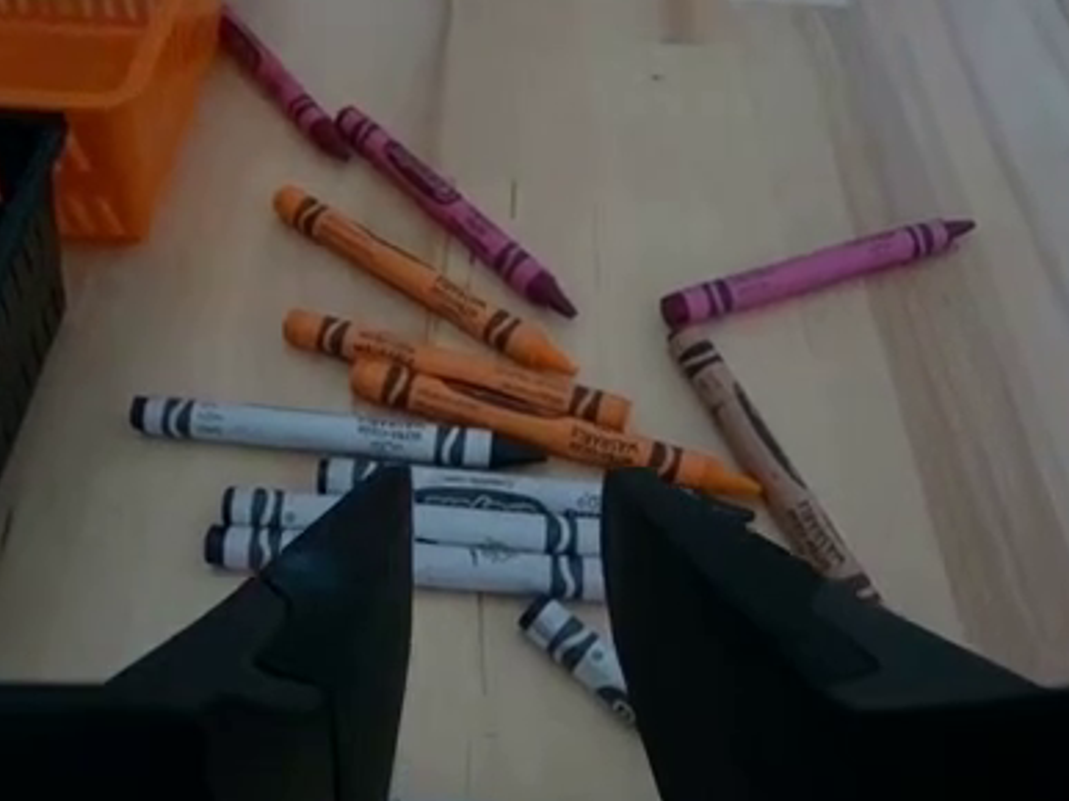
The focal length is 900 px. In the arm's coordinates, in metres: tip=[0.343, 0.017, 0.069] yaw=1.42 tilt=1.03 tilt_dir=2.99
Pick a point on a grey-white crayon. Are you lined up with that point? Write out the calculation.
Grey-white crayon: at (559, 633)
Spot straight below the gripper: (473, 697)
Gap right in the picture ≈ 0.017 m
Gap up in the picture ≈ 0.011 m
Picture right, in the arm's axes = (cos(yaw), sin(yaw)) = (cos(1.42), sin(1.42)) = (0.150, 0.989)
Picture up, in the arm's axes = (-sin(yaw), cos(yaw)) = (-0.989, 0.150)
Move = gap right × picture right + gap up × picture up = 0.017 × (0.150, 0.989) + 0.011 × (-0.989, 0.150) = (-0.008, 0.018) m
Goal = tip + move = (0.343, 0.017) + (-0.008, 0.018) = (0.335, 0.035) m
Distance to move = √((-0.008)² + 0.018²) = 0.01970 m
Lined up (within 0.02 m)? 0.01970 < 0.02, so yes
